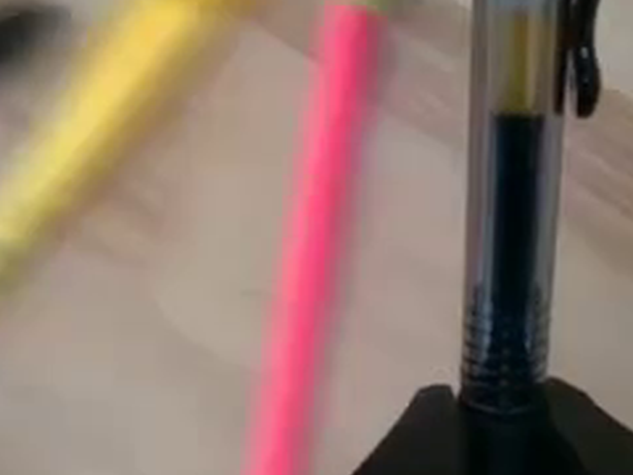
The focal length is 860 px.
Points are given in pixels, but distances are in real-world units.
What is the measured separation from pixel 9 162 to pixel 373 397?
0.102 metres

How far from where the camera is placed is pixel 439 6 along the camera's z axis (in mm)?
156

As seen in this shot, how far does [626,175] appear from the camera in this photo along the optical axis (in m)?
0.145

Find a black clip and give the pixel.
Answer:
(586,69)

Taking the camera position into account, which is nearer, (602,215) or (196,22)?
(602,215)

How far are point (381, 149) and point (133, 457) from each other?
96 millimetres

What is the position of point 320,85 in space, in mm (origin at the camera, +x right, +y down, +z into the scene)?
(1, -29, 168)

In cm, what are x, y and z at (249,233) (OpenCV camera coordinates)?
(-1.3, -0.1, 18.1)

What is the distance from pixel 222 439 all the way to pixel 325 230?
0.055 meters

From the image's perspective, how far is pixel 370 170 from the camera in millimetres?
166

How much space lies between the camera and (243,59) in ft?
0.577

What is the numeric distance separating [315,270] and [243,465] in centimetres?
4.9

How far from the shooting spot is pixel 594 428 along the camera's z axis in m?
0.088

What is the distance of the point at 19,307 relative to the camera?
0.213 metres

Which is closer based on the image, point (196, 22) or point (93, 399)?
point (196, 22)

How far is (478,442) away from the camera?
0.286ft

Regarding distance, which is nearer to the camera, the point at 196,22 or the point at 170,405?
the point at 196,22

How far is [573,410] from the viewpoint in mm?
93
